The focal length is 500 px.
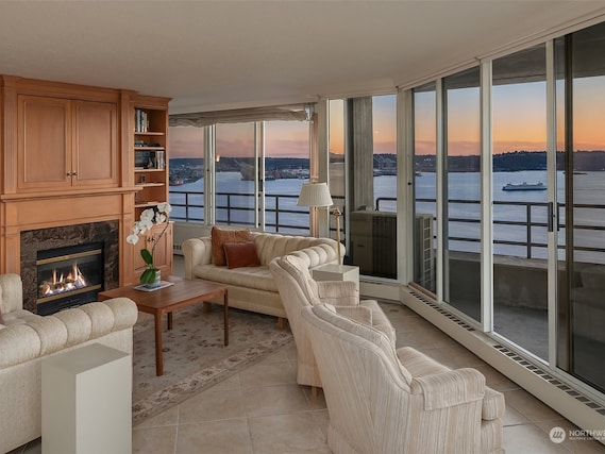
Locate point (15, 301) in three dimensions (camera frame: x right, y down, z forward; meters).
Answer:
(-2.31, 0.60, 3.92)

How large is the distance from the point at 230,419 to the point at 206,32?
8.71 ft

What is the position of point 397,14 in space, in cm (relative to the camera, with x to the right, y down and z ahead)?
(61, -137, 322)

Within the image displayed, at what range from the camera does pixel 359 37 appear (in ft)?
12.5

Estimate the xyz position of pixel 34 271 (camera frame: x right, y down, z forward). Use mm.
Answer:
(-2947, 491, 5365)

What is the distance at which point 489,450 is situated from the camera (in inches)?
95.1

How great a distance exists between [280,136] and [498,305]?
4.64 metres

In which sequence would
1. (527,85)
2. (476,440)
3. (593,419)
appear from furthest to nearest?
1. (527,85)
2. (593,419)
3. (476,440)

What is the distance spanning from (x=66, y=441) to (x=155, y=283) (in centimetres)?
214

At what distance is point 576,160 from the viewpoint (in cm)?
324

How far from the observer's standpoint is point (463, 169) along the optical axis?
185 inches

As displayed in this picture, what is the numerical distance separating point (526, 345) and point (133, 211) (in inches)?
189

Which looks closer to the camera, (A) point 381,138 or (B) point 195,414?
(B) point 195,414

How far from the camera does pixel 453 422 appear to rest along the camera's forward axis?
2259mm

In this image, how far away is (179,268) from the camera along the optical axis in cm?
794

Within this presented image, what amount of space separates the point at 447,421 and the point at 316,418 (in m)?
1.14

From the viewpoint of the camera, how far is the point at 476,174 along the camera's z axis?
4.47 meters

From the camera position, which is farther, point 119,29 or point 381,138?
point 381,138

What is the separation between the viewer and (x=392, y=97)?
5936mm

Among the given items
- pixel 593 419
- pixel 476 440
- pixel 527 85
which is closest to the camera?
pixel 476 440

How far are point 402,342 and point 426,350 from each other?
279 millimetres

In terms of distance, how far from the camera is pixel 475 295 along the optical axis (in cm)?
451
